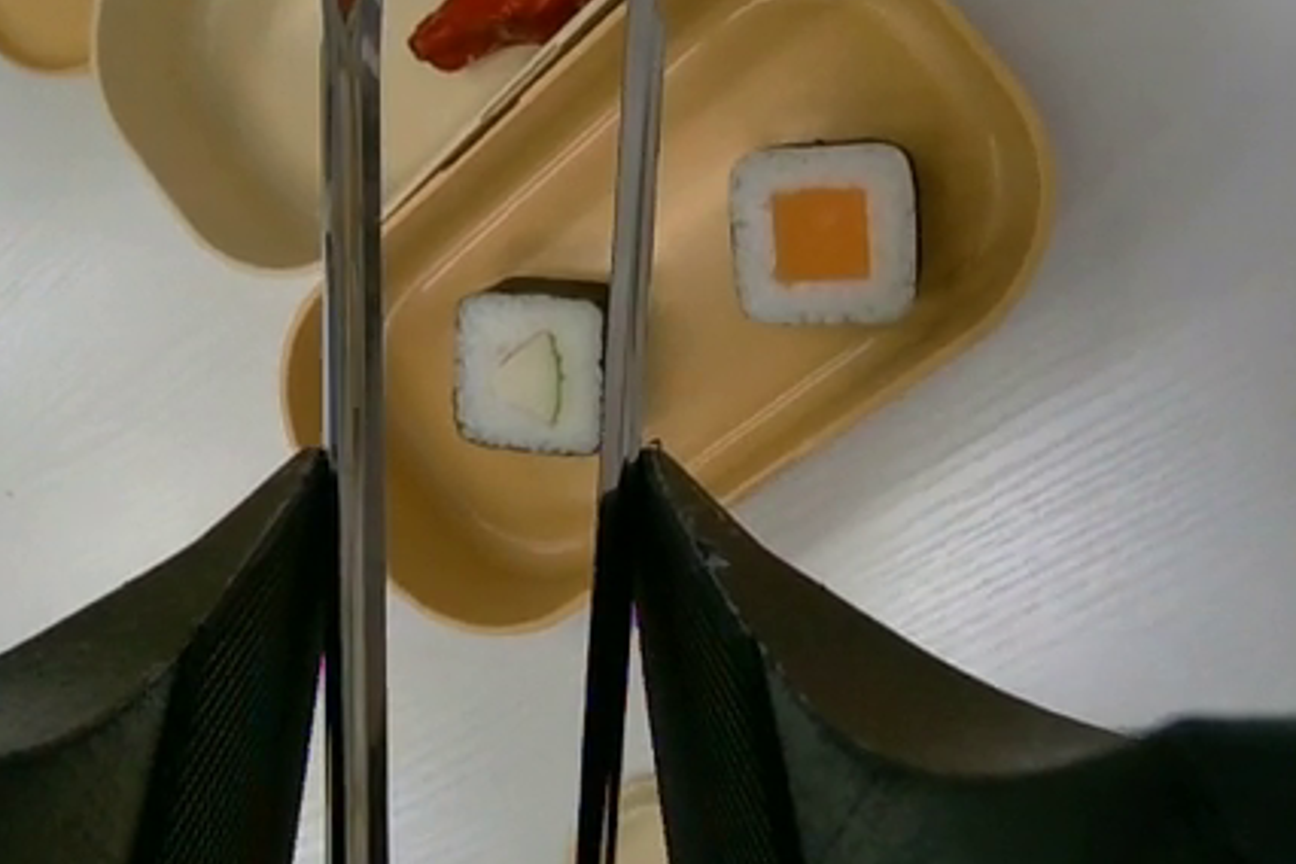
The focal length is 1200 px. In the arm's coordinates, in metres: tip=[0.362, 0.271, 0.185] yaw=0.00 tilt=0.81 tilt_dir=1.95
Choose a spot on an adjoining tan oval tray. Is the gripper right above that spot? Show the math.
Adjoining tan oval tray: pixel (953, 101)
Going straight down, the gripper lands at: (714, 308)
Error right in the picture ~ 0.054 m
Error up in the picture ~ 0.051 m
Picture right, in the arm's axes = (cos(yaw), sin(yaw)) = (cos(0.00), sin(0.00)) = (1.000, 0.000)
Picture up, in the arm's axes = (-sin(yaw), cos(yaw)) = (0.000, 1.000)
Move = error right * picture right + error up * picture up = 0.054 * (1.000, 0.000) + 0.051 * (0.000, 1.000) = (0.054, 0.051) m
New position = tip + move = (0.362, 0.271) + (0.054, 0.051) = (0.416, 0.322) m
Length of the move = sqrt(0.054**2 + 0.051**2) = 0.074 m
Lined up (within 0.02 m)? 0.074 >= 0.02, so no
